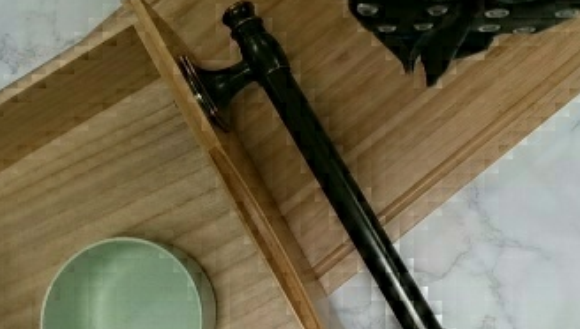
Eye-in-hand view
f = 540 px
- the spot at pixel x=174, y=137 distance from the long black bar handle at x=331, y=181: 145mm
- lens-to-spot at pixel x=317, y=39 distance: 443mm
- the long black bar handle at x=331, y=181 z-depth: 355mm
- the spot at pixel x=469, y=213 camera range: 426mm
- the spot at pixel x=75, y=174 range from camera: 440mm
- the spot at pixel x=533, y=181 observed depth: 420mm
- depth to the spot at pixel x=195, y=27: 459mm
